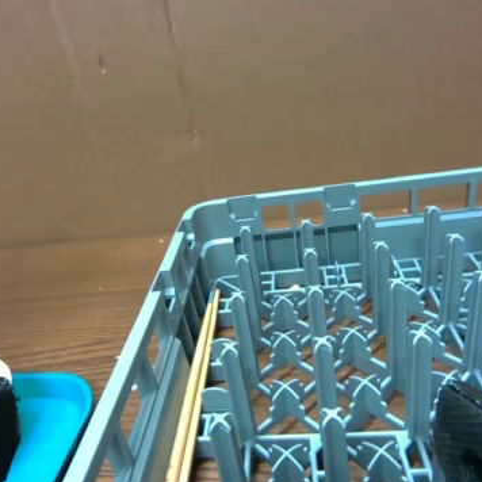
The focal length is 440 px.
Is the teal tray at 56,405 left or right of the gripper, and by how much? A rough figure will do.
left 14cm
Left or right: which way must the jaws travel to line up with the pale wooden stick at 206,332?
left
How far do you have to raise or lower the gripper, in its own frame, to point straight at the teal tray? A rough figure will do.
down 21cm
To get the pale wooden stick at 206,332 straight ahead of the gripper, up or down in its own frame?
down
